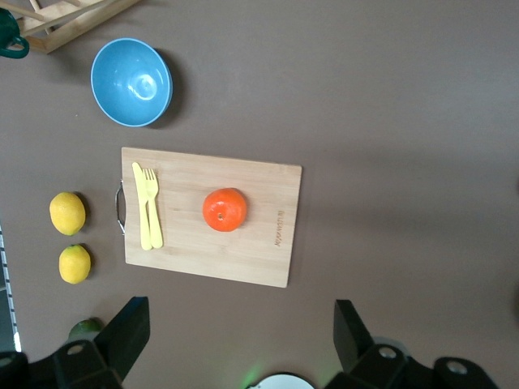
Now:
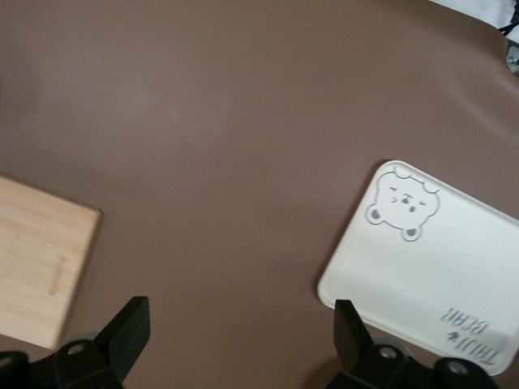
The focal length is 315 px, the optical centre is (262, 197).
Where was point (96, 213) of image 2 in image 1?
[300, 168]
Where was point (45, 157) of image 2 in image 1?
[245, 131]
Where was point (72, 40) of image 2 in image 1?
[245, 17]
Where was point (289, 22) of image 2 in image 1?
out of view
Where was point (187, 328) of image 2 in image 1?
[398, 251]
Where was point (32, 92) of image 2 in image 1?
[223, 77]
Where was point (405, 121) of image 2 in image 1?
out of view
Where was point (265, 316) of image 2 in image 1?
[472, 227]
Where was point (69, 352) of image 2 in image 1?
on the gripper
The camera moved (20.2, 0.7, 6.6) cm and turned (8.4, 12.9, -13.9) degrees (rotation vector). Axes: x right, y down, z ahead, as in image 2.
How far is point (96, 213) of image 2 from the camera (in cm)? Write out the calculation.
Match in image 1: (300, 168)
Lens distortion: small
Without the rotation = (300, 168) rotated by (-8.4, -12.9, 13.9) degrees = (230, 215)
Parallax in x = 230 − 96 = 134 px
Pixels from centre = 230 − 262 = -32 px
Depth = (focal length × move right − pixels from centre × move ahead) / parallax = (315 × 20.2 − (-32) × 6.6) / 134 = (6363 − (-211.2)) / 134 = 6574.2 / 134 = 49.1 cm
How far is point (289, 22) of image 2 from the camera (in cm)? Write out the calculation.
Match in image 1: out of view, so can't triangulate
Estimated depth ≈ 47.7 cm
